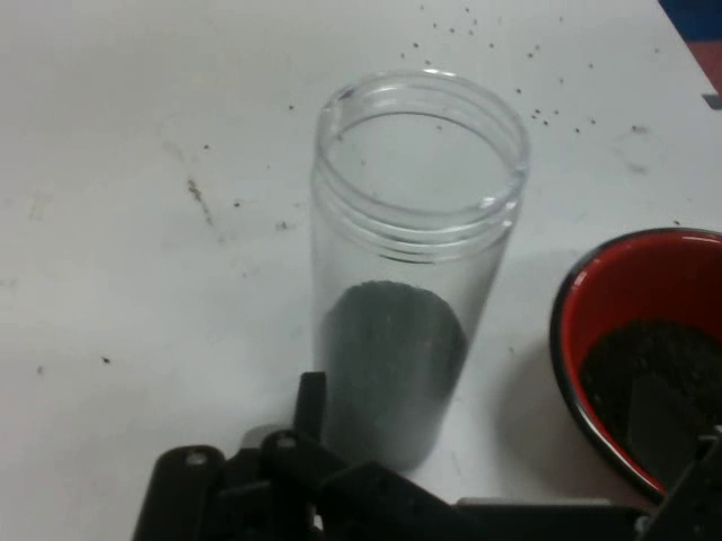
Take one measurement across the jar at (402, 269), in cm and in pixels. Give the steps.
Real span ≈ 5.8 cm
Opposite edges: (313, 260), (493, 279)
Span in the image = √((493 - 313)² + (279 - 260)²) = 181 px
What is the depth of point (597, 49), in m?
0.54
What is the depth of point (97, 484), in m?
0.31
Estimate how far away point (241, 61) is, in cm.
50.0
